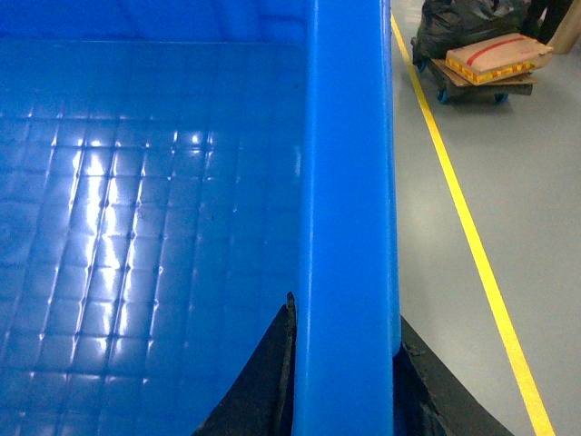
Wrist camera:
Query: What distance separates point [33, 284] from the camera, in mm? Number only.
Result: 229
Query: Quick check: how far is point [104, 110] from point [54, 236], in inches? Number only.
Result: 3.7
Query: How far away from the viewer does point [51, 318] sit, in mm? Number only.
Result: 223
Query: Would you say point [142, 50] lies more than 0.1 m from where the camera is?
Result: yes
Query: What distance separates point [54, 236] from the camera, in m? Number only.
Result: 0.236
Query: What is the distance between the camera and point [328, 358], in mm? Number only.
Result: 66
